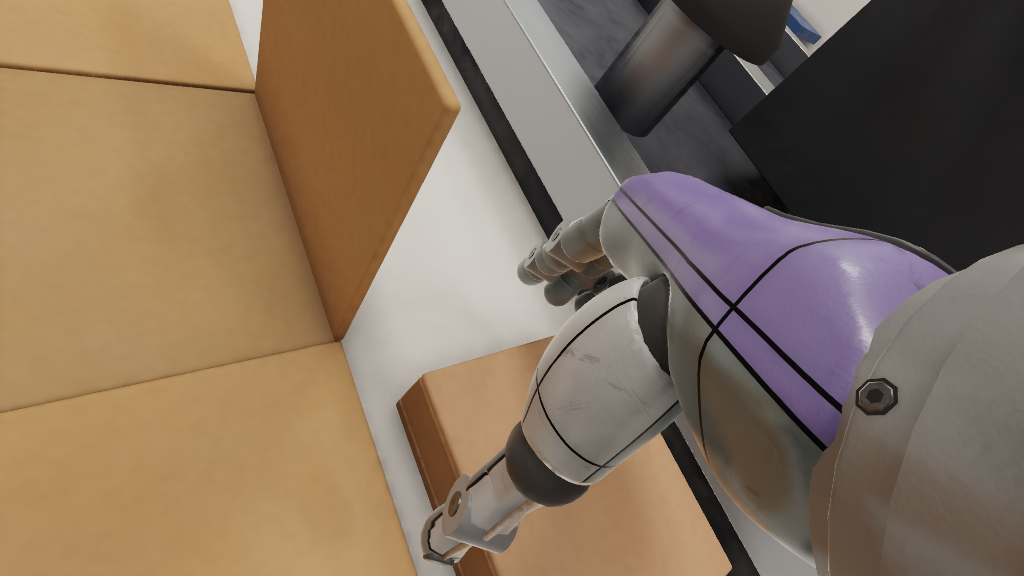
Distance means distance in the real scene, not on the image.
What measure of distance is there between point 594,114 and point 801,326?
0.871 feet

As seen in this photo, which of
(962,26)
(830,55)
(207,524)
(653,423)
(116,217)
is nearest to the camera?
(653,423)

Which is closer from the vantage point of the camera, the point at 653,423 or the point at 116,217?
the point at 653,423

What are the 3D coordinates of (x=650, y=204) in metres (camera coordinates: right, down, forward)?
(0.033, -0.020, 0.109)

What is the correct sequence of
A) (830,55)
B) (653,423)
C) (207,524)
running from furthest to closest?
(830,55) → (207,524) → (653,423)

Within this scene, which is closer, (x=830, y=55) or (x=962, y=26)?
(x=962, y=26)

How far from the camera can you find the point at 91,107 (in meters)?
0.212

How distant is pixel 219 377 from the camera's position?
0.180 metres

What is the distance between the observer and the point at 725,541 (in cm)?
25.2

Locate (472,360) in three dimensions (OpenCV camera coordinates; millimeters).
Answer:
(-17, 32, 200)

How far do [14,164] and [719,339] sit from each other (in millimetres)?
265

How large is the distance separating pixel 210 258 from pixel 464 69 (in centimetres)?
25.6

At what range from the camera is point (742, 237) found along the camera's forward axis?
7.6 centimetres

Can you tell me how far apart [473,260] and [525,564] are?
6.62 inches

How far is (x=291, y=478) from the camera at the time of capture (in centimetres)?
17.5

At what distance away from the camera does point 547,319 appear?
289 mm

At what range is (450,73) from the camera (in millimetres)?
376

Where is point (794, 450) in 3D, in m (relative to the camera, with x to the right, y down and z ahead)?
(0.034, 0.020, 0.055)

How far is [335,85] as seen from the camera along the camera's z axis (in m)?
0.166

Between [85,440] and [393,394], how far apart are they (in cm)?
10.7

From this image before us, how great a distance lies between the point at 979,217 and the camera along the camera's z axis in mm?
327

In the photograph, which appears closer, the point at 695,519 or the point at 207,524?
the point at 207,524

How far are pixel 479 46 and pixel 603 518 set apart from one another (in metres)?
0.326
